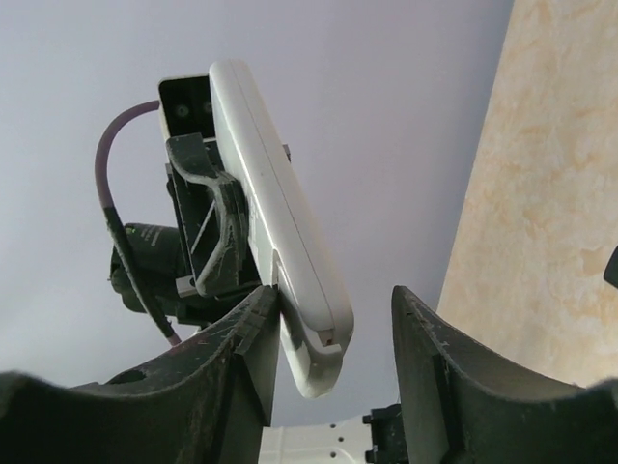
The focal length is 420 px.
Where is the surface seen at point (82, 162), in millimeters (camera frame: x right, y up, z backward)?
(-370, 113, -719)

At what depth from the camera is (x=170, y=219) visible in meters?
0.744

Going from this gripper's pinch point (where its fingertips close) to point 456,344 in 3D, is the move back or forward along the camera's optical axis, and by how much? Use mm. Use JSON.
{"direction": "back", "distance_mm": 61}

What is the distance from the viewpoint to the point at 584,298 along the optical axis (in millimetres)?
388

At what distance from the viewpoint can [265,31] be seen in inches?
27.10

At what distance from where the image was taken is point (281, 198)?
0.460 feet

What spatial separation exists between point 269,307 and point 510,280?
1.592 ft

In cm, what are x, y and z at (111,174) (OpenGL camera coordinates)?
(-32.7, 9.6, -72.6)

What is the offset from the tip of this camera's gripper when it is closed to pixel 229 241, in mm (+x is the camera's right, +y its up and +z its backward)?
(-43, 18, -33)

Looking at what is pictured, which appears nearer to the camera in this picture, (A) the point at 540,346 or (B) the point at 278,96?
(A) the point at 540,346

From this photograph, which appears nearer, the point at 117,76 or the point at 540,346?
the point at 540,346

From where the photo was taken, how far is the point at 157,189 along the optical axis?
732mm

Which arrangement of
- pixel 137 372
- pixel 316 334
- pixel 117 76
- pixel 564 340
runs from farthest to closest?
pixel 117 76
pixel 564 340
pixel 316 334
pixel 137 372

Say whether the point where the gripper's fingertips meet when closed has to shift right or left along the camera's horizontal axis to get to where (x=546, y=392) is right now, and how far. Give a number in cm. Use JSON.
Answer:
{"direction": "right", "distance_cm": 2.4}

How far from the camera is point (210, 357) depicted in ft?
0.275

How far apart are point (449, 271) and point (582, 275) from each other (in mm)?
317

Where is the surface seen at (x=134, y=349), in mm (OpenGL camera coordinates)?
(-316, -215, -790)

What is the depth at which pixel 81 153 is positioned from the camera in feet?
2.349

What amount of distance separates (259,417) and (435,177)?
27.59 inches

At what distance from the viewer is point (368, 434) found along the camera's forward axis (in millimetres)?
489

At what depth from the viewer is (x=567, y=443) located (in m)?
0.038

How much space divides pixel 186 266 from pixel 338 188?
472 mm

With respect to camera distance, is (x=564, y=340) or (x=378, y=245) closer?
(x=564, y=340)

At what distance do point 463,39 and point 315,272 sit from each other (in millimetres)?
722

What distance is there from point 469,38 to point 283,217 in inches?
28.17

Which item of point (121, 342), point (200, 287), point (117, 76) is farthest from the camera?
point (121, 342)

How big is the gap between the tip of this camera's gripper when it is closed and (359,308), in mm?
664
